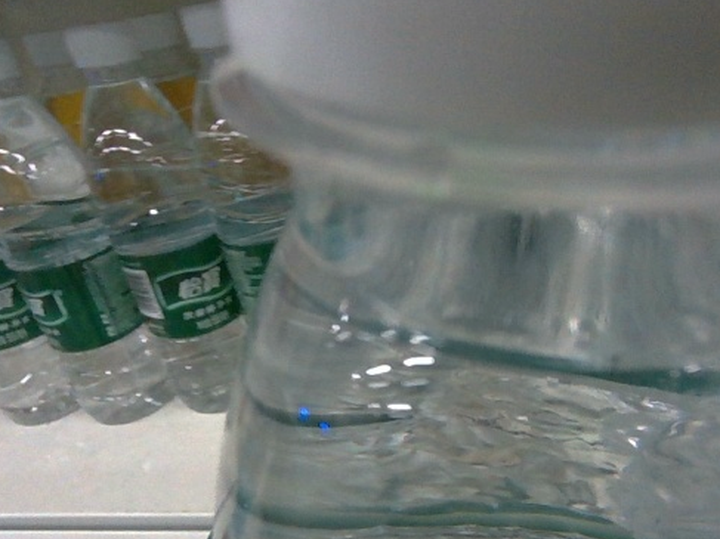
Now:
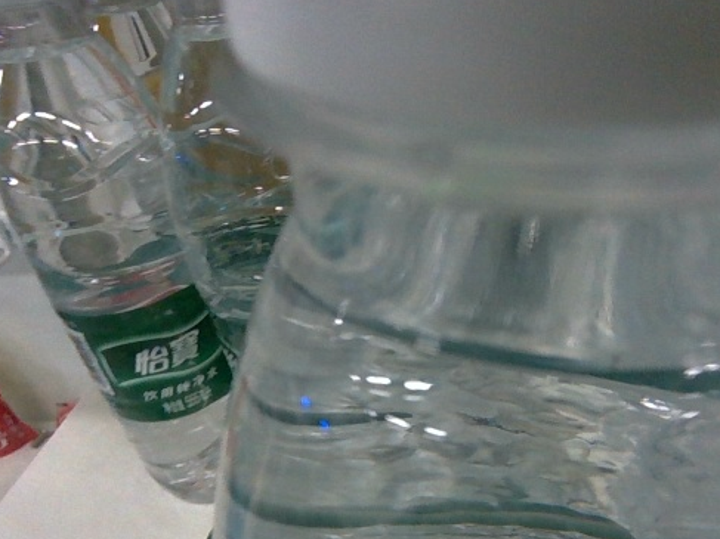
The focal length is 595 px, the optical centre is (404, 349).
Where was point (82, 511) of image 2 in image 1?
out of view
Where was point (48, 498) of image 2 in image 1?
out of view
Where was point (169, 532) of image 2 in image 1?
[6, 442]
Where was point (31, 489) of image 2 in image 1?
out of view
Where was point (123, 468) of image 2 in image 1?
out of view
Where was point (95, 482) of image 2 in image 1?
out of view
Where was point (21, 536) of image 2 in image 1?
out of view
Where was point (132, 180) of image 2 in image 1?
out of view
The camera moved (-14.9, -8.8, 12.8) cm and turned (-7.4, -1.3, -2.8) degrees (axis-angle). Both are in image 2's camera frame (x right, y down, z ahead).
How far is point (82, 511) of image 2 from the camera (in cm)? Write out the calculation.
In image 1: out of view, so can't triangulate
Depth by eye: about 29.1 cm
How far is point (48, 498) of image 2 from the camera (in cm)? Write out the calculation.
In image 1: out of view, so can't triangulate
Depth by eye: about 30.0 cm
